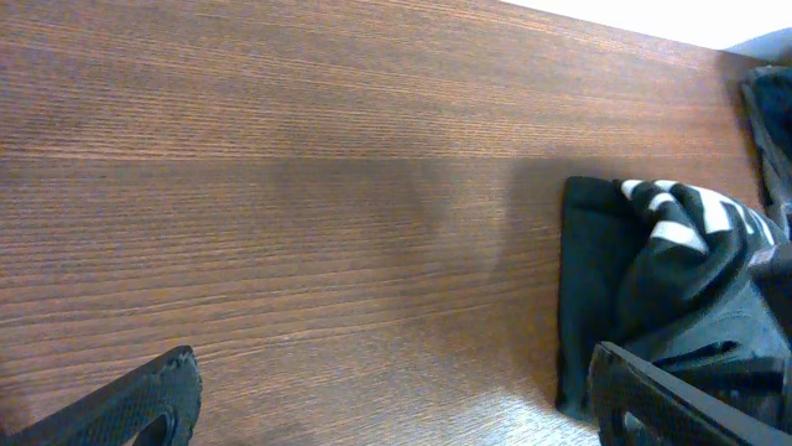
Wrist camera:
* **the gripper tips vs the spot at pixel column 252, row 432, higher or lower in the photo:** higher
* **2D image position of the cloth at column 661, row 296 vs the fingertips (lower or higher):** higher
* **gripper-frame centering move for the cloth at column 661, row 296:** right by 17 cm and down by 8 cm
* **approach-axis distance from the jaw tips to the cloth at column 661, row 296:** 14 cm
